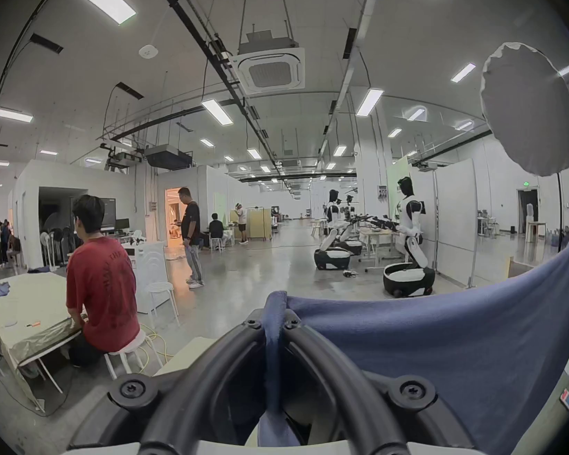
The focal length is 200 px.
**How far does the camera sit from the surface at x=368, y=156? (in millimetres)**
Maybe 5678 mm.

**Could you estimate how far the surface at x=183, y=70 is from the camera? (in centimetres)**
366.4 cm.

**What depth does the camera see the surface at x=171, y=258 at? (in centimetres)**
That's 505.7 cm.

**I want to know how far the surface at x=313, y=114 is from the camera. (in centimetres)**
I'd say 665.5 cm.

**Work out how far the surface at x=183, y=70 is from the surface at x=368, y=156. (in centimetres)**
I'd say 602.1 cm.

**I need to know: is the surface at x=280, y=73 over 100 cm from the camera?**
yes

